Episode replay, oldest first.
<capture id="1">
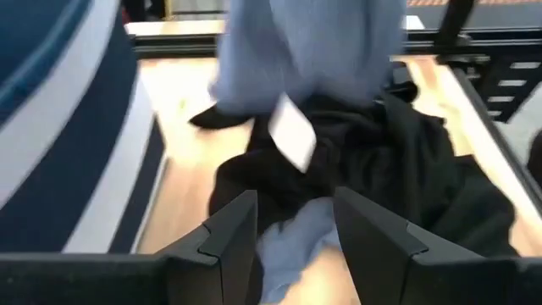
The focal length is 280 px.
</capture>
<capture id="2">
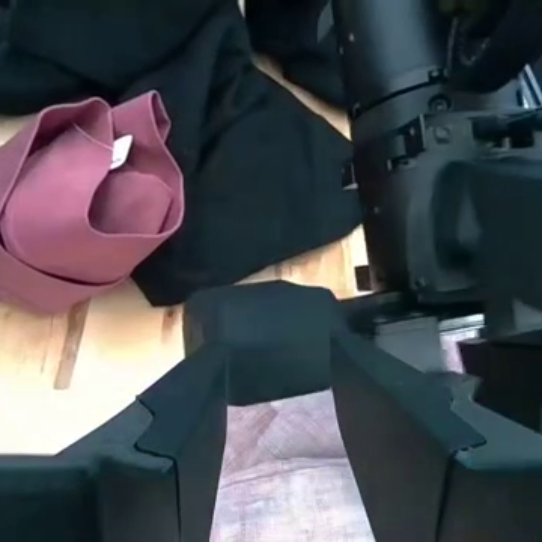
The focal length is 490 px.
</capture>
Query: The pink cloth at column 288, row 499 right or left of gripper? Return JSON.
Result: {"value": "right"}
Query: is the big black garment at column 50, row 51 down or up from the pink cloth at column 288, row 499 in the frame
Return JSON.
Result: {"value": "up"}
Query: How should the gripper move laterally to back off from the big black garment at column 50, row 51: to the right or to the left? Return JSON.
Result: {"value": "right"}
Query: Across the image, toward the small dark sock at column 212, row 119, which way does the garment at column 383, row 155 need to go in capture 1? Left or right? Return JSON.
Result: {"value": "left"}
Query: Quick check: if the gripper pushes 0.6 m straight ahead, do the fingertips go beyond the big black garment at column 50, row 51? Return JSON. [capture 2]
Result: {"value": true}
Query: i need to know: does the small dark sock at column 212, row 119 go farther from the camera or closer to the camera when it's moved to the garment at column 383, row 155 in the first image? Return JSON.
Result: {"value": "closer"}
